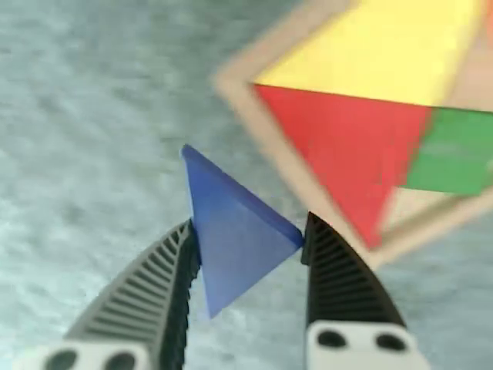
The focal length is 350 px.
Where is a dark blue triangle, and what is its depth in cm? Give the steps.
Pixel: (235, 240)
Edge pixels: (194, 231), (282, 216)
Apparent size = sqrt((282 - 194)**2 + (231 - 216)**2) = 89 px
Actual size ~ 2.9 cm
Distance from the camera = focal length * actual size / apparent size = 350 * 2.9 / 89 = 11.4 cm
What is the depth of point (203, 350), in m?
0.22
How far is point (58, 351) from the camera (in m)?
0.07
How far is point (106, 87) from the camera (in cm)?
13.9
